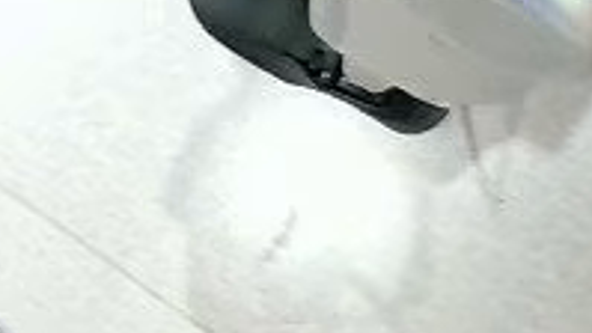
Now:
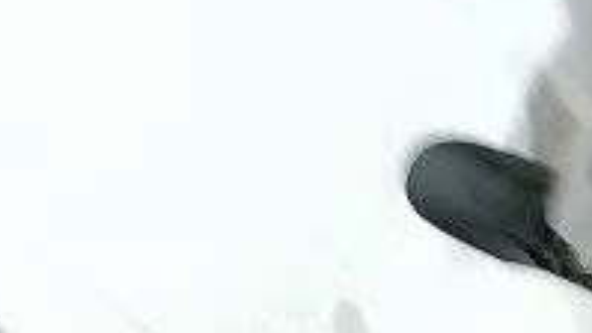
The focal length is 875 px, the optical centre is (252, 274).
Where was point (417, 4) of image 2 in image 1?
out of view
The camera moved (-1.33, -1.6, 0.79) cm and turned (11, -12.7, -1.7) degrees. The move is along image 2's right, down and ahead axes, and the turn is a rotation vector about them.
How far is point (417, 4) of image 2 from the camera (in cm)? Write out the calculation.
In image 1: out of view, so can't triangulate
Depth by eye ≈ 63.4 cm
